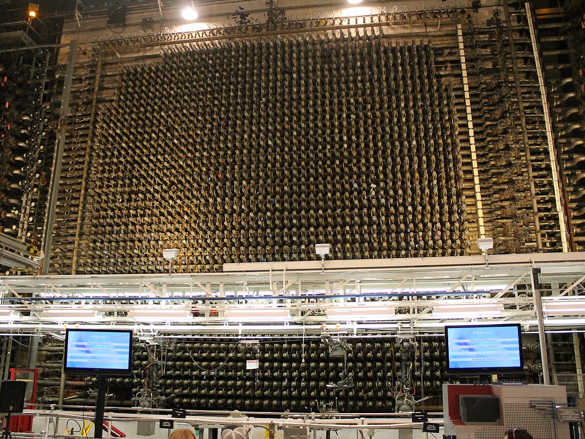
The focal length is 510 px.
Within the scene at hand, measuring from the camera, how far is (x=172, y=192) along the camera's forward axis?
1306 centimetres

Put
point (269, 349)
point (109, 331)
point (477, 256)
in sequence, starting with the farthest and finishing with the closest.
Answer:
point (269, 349) > point (477, 256) > point (109, 331)

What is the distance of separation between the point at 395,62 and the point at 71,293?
949 centimetres

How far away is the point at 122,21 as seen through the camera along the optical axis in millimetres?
15391

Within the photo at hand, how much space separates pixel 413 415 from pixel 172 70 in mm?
11050

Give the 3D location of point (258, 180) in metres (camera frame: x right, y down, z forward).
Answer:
(-0.87, -0.99, 12.82)

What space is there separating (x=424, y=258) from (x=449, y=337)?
206cm

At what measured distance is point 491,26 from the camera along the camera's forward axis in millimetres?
13251

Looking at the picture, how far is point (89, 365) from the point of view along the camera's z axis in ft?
19.2

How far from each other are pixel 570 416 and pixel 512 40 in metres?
11.1

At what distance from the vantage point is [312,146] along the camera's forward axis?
12.7m

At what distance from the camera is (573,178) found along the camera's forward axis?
39.5 ft

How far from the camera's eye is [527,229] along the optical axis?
11741 mm

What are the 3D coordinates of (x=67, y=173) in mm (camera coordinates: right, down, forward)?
(-6302, -1291, 14124)

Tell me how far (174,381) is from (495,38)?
11.6 m

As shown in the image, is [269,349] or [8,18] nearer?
[269,349]

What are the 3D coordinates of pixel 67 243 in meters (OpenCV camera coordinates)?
(-6.03, 0.65, 13.55)

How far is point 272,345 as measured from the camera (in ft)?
38.0

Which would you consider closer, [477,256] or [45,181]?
[477,256]

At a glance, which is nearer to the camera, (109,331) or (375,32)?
(109,331)

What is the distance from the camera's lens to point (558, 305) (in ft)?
26.7

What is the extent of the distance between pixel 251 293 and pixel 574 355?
23.7 feet

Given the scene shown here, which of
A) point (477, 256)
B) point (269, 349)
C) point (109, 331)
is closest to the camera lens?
point (109, 331)
